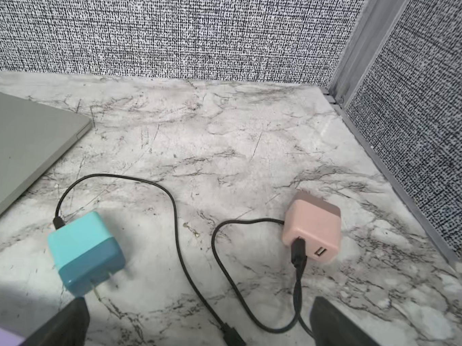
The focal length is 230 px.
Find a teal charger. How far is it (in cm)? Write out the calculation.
Location: (83, 246)
Endpoints: (64, 224), (102, 281)
Span in pixels = sqrt((102 - 64)^2 + (281 - 224)^2) = 69 px
True span ≈ 5.0 cm
Distance from the camera = focal length * true span / span in pixels = 230 * 5.0 / 69 = 16.7 cm
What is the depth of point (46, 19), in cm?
34.5
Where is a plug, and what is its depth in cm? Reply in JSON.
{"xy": [314, 221], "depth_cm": 19.3}
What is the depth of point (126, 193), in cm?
23.7
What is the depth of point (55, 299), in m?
0.172
